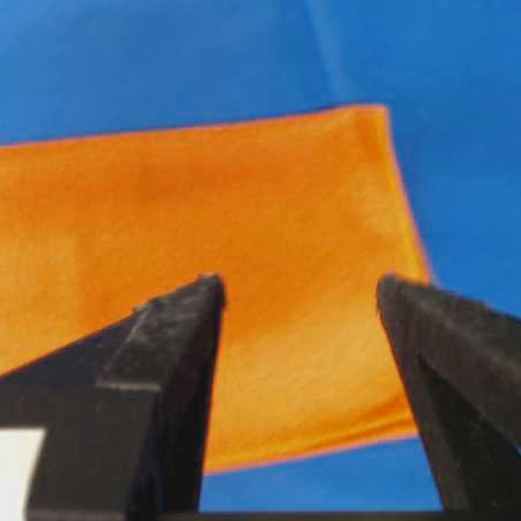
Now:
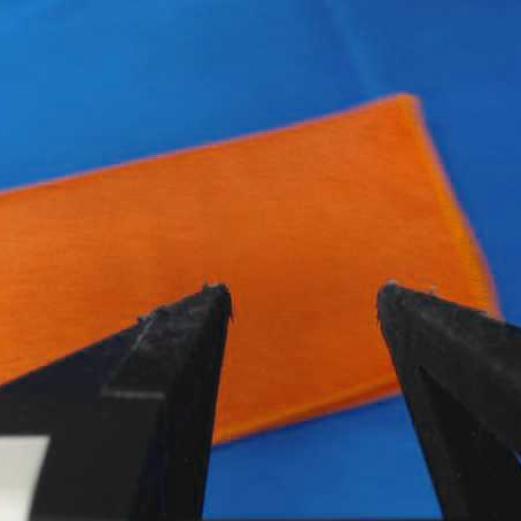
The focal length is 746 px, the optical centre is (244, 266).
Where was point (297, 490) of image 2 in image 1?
out of view
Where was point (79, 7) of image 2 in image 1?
out of view
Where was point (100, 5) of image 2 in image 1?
out of view
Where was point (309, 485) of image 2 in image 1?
out of view
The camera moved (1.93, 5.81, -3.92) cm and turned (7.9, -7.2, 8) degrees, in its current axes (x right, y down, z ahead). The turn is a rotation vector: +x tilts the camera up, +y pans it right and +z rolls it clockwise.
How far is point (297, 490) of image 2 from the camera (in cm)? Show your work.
Same point in image 1: out of view, so can't triangulate
Depth by eye ≈ 29.7 cm
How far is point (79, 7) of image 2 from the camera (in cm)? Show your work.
Same point in image 1: out of view, so can't triangulate
Depth by eye ≈ 43.7 cm
